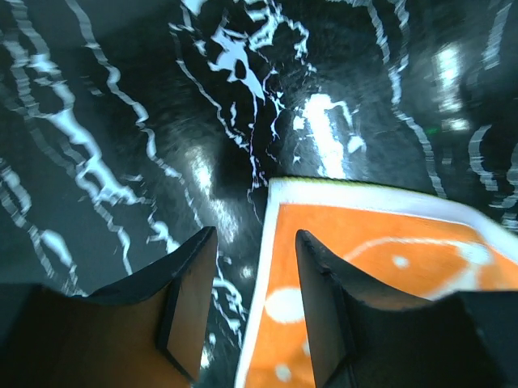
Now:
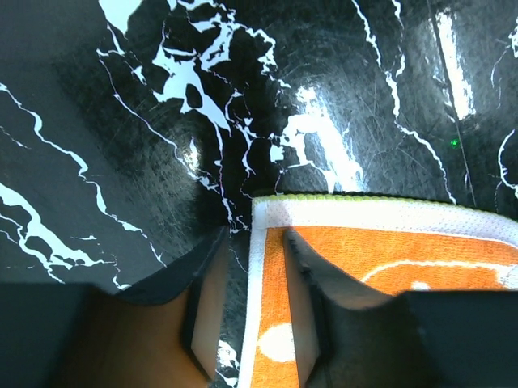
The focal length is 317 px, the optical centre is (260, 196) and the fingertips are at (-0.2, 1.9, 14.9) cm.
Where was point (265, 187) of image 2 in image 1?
[286, 151]
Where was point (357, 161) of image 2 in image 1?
[362, 137]
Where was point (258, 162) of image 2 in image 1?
[283, 128]
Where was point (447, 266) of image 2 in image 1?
[422, 243]
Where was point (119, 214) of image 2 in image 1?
[164, 160]
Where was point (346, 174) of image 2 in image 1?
[352, 146]
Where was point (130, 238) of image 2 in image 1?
[169, 183]
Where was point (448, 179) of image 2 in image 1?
[431, 161]
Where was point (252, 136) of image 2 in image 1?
[281, 106]
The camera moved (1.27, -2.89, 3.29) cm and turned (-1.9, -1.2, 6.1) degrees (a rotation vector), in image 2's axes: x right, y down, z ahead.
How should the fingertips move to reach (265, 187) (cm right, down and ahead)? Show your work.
In image 1: (286, 151)
Lens distortion: small
With the camera's turn undone = (286, 151) rotated by (1.9, 1.2, -6.1) degrees = (287, 137)
Parallax in y = 137 − 187 = -50 px
Pixels from centre = 137 − 196 = -59 px
Depth = (focal length × move down − pixels from centre × move ahead) ÷ parallax = (317 × (-2.89) − (-59) × 3.29) ÷ (-50) = (-916.13 − (-194.11)) ÷ (-50) = -722.02 ÷ (-50) = 14.4 cm
Right of the camera = (x − centre x) × depth ÷ focal length = (265 − 260) × 14.4 ÷ 317 = 0.2 cm
Down from the camera = (y − centre y) × depth ÷ focal length = (187 − 196) × 14.4 ÷ 317 = -0.4 cm
From the fingertips = (right, down, depth) − fingertips = (0.2, -0.4, 14.4) − (-0.2, 1.9, 14.9) = (0.4, -2.3, -0.5) cm
Between the fingers? no
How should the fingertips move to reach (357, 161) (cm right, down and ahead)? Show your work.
In image 1: (362, 137)
Lens distortion: small
With the camera's turn undone = (362, 137) rotated by (1.9, 1.2, -6.1) degrees = (363, 115)
Parallax in y = 115 − 161 = -46 px
Pixels from centre = 115 − 196 = -81 px
Depth = (focal length × move down − pixels from centre × move ahead) ÷ parallax = (317 × (-2.89) − (-81) × 3.29) ÷ (-46) = (-916.13 − (-266.49)) ÷ (-46) = -649.64 ÷ (-46) = 14.1 cm
Right of the camera = (x − centre x) × depth ÷ focal length = (357 − 260) × 14.1 ÷ 317 = 4.3 cm
Down from the camera = (y − centre y) × depth ÷ focal length = (161 − 196) × 14.1 ÷ 317 = -1.6 cm
From the fingertips = (right, down, depth) − fingertips = (4.3, -1.6, 14.1) − (-0.2, 1.9, 14.9) = (4.5, -3.5, -0.8) cm
Between the fingers? no
